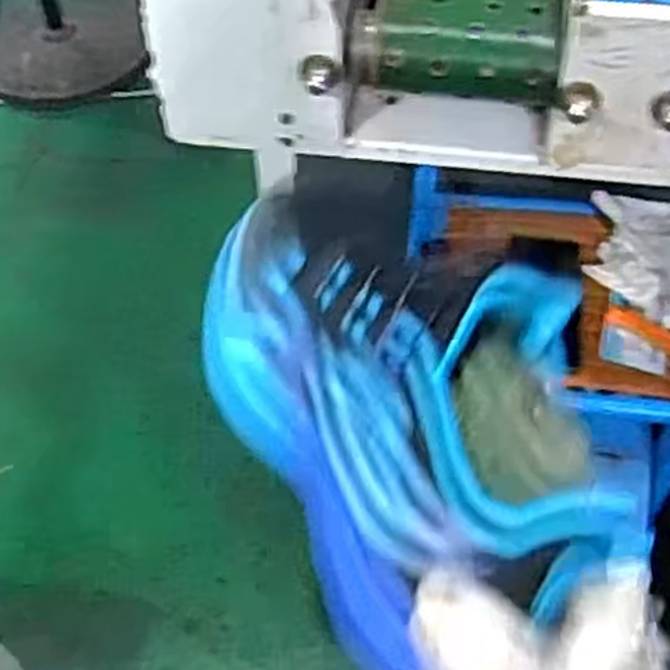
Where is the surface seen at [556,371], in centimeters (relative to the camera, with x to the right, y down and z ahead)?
(8.6, 1.4, 36.6)

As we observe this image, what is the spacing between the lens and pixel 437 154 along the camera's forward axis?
2.554 ft

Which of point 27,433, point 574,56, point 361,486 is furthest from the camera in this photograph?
point 27,433

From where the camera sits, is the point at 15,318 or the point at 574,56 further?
the point at 15,318

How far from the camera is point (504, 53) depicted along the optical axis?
0.675 m

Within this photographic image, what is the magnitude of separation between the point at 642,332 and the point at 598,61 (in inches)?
13.33

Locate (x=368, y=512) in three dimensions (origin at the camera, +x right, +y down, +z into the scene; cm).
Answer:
(1.3, 6.8, 36.7)

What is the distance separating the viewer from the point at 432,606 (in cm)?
33.5

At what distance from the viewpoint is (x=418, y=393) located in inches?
13.80

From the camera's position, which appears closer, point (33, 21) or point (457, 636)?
point (457, 636)

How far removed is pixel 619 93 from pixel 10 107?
5.336 feet

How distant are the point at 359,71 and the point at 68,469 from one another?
1.032 meters

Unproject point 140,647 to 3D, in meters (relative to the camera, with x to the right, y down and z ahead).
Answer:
(-0.275, 0.443, 1.378)

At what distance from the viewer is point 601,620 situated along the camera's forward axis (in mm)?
349

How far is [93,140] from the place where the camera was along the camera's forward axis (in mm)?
2035

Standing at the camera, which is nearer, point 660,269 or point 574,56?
point 574,56

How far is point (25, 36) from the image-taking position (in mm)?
2046

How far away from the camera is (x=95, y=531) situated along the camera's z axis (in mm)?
1480

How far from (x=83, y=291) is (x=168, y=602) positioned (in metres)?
0.778

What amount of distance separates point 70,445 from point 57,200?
0.646 meters

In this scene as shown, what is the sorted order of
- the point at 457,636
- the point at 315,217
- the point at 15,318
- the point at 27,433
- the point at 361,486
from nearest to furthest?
1. the point at 457,636
2. the point at 361,486
3. the point at 315,217
4. the point at 27,433
5. the point at 15,318

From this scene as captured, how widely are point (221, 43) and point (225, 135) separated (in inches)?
3.45

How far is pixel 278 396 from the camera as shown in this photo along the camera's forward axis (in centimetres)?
41.6
